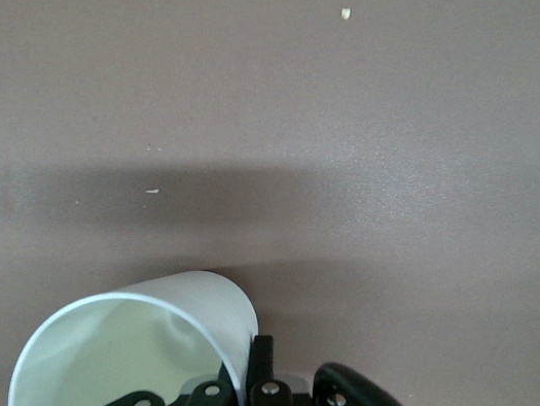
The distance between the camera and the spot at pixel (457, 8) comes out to 187 mm.
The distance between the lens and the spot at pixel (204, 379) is 196 mm.
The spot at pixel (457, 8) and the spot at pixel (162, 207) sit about 170 mm from each other.
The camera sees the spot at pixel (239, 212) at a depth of 195 mm.
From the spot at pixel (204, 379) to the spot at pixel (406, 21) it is 200 mm.
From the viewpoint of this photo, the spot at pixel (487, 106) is 187 mm away.
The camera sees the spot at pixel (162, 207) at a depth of 197 mm.
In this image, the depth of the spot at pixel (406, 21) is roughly 188 mm.
